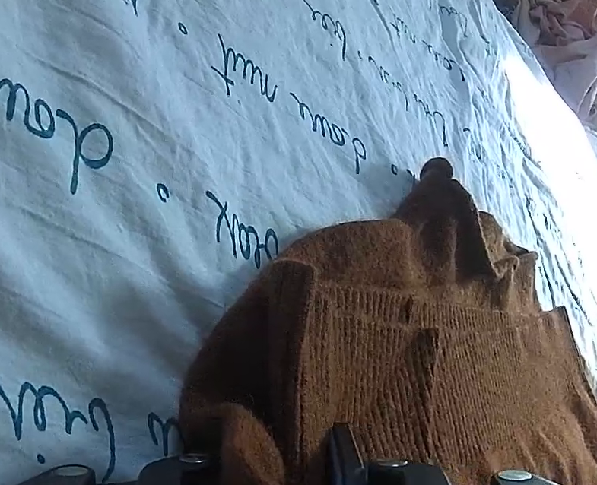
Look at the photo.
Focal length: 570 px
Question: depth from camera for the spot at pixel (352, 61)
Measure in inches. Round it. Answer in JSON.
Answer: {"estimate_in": 11}

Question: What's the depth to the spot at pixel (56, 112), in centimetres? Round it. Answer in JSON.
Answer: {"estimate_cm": 12}

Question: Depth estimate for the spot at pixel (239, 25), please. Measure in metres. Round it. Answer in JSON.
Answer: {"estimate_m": 0.20}

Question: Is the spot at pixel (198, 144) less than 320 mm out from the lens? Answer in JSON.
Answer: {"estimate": true}

